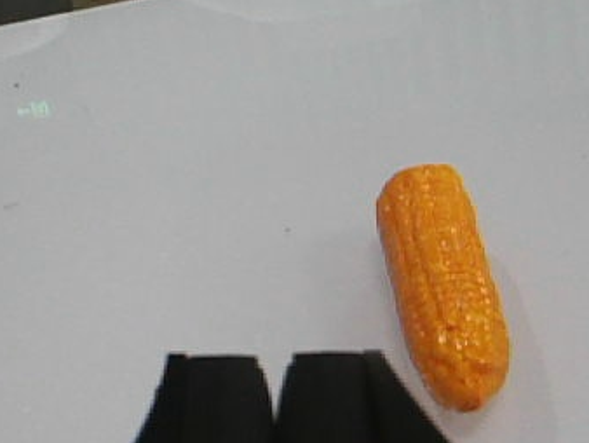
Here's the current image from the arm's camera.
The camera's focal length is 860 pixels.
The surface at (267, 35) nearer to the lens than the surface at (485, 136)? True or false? False.
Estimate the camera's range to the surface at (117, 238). 486 millimetres.
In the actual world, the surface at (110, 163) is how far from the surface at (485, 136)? 244 millimetres.
